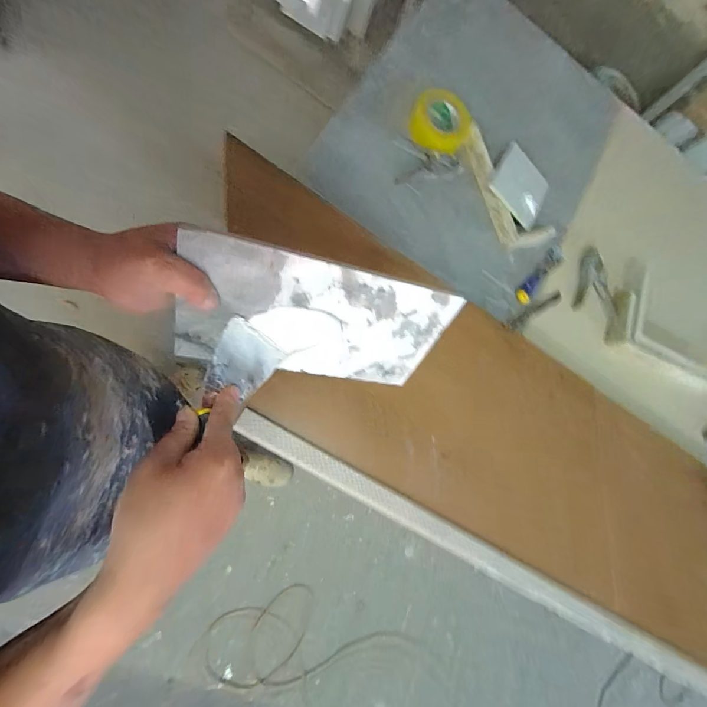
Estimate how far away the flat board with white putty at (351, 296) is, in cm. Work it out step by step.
Opposite edges: (176, 244), (463, 309)
Real size across the line of sight ≈ 30.8 cm
Size in the image = √((463 − 176)² + (309 − 244)²) = 294 px
Focal length ≈ 340 px
Distance from the camera = focal length × real size / size in the image = 340 × 30.8 / 294 = 35.6 cm
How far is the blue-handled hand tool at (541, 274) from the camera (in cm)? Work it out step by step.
Opposite edges: (559, 246), (518, 302)
Real size across the line of sight ≈ 15.8 cm
Size in the image = √((559 − 518)² + (302 − 246)²) = 69 px
Distance from the camera = focal length × real size / size in the image = 340 × 15.8 / 69 = 77.9 cm
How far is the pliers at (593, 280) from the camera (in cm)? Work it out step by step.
Opposite edges: (588, 245), (579, 307)
Real size across the line of sight ≈ 14.7 cm
Size in the image = √((588 − 579)² + (307 − 245)²) = 63 px
Distance from the camera = focal length × real size / size in the image = 340 × 14.7 / 63 = 79.3 cm
